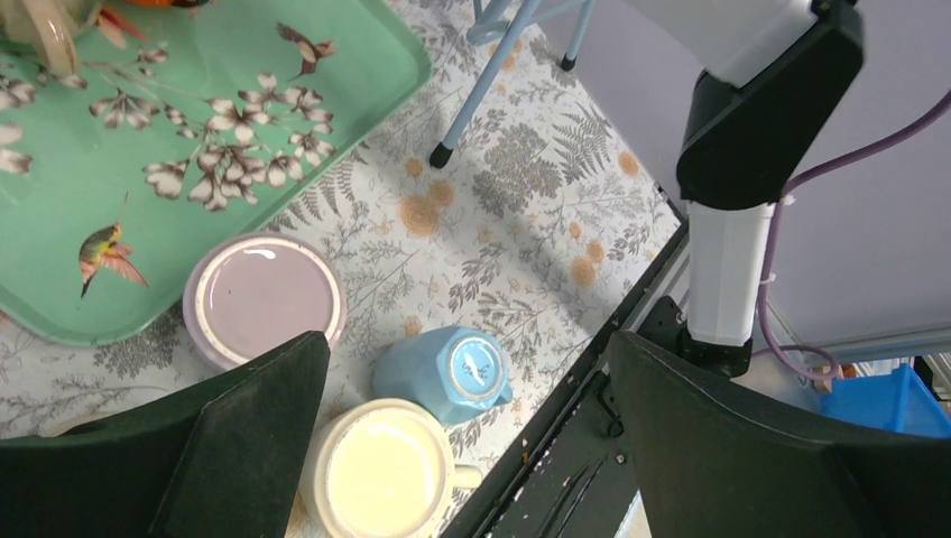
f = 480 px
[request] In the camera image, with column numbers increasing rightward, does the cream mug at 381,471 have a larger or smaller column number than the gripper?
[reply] Smaller.
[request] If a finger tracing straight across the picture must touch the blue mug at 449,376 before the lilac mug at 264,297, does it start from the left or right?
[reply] Right.
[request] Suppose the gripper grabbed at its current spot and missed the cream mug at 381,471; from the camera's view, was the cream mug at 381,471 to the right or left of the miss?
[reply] Left.
